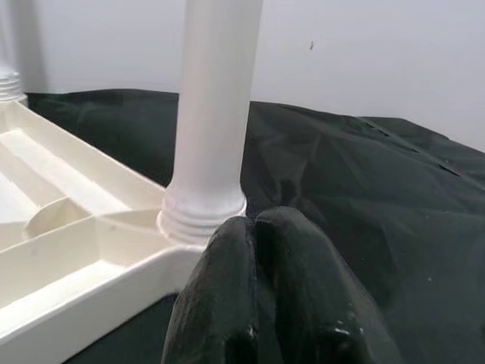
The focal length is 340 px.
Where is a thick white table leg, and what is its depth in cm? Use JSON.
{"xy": [224, 17], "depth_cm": 13.6}
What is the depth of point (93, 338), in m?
0.159
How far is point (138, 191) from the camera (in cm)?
22.6
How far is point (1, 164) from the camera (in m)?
0.291
